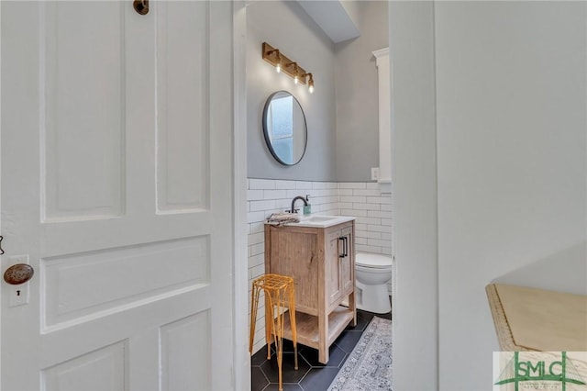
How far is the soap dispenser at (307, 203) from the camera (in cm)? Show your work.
Opposite edges: (307, 194), (307, 215)
Physical size ~ 18.4 cm
Apparent size = 215 - 194 = 21 px
Focal length ~ 270 px
Distance from the camera = focal length * physical size / apparent size = 270 * 18.4 / 21 = 236.6 cm
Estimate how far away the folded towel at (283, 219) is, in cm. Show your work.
Opposite edges: (266, 220), (299, 217)
Physical size ~ 24.4 cm
Apparent size = sqrt((299 - 266)**2 + (220 - 217)**2) = 33 px
Distance from the camera = focal length * physical size / apparent size = 270 * 24.4 / 33 = 199.6 cm
